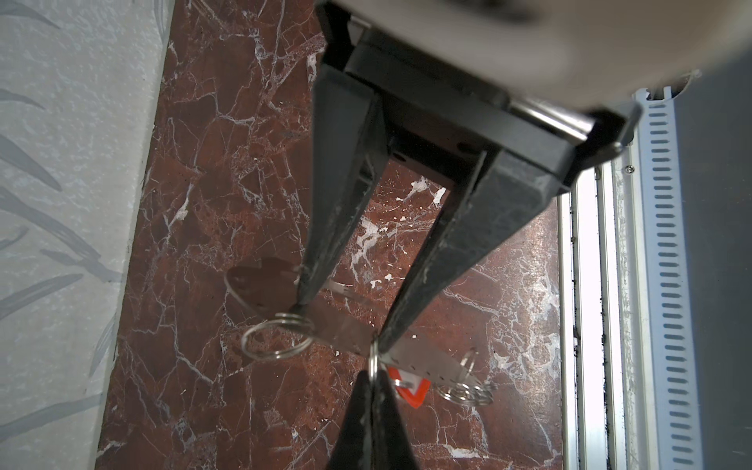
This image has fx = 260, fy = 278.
What distance along the pointing axis separates the jaws from the red tag?
12 millimeters
If you want to line up with the red tag, is it a left or a right move?
[a] left [b] right
[b]
